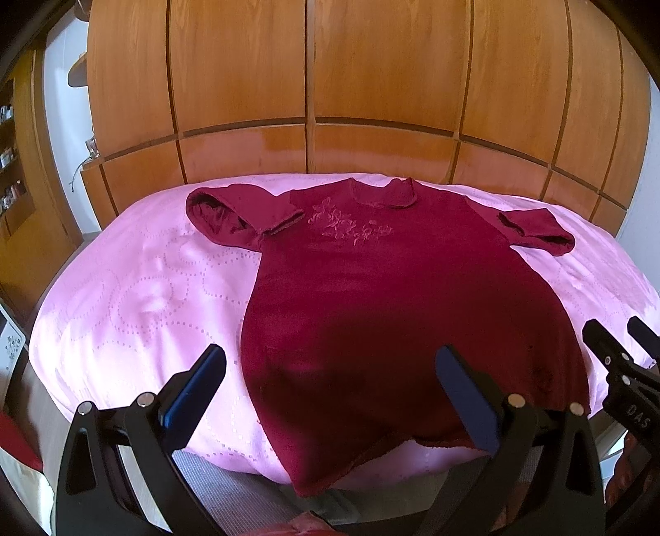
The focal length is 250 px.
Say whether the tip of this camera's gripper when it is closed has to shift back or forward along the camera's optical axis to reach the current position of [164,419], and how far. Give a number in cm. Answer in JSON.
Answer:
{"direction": "back", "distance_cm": 7.2}

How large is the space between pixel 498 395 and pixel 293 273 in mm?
296

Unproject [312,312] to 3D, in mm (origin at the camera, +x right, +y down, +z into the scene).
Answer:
(-20, 44, 290)

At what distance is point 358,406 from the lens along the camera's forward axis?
0.211 meters

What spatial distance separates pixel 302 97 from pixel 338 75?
0.115 meters

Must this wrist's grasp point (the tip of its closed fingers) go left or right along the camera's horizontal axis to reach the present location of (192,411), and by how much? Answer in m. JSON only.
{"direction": "left", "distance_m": 0.051}

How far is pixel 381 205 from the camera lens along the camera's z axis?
48.1 centimetres

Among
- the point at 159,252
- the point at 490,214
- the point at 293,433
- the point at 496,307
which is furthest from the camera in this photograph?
the point at 490,214

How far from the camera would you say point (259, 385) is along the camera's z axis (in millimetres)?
223

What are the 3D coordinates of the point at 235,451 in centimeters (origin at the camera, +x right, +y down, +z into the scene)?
(-9.3, 17.6, 19.4)

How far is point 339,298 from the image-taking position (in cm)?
30.7

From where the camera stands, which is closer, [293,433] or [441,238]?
[293,433]

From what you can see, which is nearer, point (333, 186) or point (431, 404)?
point (431, 404)

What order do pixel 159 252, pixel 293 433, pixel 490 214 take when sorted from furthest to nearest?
pixel 490 214 > pixel 159 252 > pixel 293 433

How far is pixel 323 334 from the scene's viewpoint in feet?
0.881

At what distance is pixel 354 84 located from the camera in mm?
520

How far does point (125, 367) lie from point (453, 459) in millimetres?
385

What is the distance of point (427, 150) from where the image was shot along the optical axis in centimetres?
63.1

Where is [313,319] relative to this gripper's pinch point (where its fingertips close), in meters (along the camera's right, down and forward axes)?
(-0.018, 0.017, 0.152)

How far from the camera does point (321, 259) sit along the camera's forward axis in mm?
362

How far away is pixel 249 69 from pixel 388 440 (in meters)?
0.803

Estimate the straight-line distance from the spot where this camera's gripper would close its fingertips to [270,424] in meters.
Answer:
0.132

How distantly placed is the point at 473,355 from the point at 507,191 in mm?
723

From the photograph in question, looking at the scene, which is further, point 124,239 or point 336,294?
point 124,239

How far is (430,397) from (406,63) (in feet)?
2.350

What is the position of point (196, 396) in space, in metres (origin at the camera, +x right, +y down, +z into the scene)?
(-0.051, 0.047, 0.079)

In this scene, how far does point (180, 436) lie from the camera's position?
64 mm
